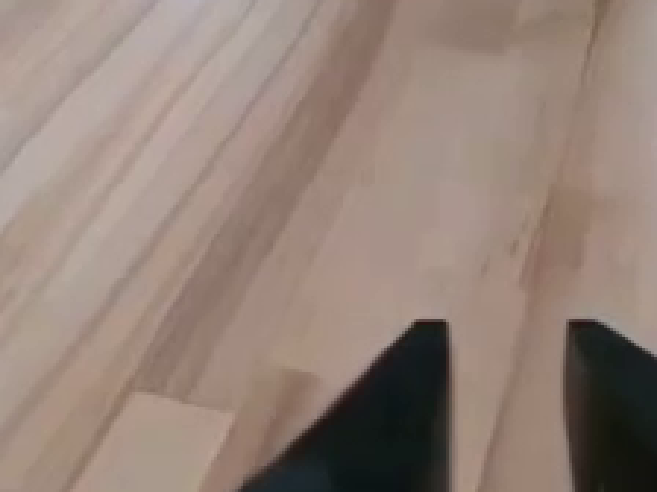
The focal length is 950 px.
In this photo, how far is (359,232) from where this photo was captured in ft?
1.409

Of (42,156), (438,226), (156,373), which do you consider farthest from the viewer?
(42,156)

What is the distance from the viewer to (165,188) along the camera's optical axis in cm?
45.5

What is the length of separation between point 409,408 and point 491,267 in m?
0.336

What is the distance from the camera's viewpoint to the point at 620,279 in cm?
40.4

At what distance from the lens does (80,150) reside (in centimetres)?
47.7

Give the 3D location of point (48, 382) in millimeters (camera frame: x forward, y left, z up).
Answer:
(376, 105, -52)

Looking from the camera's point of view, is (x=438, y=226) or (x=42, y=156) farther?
(x=42, y=156)

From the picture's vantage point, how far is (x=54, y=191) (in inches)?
17.94

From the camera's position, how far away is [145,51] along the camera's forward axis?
1.778 feet

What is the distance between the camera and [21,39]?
1.810ft

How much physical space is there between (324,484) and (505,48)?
495mm

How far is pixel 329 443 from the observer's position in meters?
0.075

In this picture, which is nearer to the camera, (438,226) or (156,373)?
(156,373)

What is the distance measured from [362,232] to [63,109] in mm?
180

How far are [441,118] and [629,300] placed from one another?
14.7 cm

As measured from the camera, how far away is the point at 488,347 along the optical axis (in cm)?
38.0

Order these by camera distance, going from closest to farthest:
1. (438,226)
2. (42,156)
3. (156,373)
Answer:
(156,373) → (438,226) → (42,156)

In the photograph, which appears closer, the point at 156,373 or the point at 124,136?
the point at 156,373

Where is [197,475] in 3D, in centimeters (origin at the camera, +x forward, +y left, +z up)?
(34.4, 4.5, -8.1)

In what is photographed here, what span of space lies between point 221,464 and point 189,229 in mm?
125

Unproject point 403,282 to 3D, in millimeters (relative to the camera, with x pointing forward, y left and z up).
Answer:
(407, -33, -16)
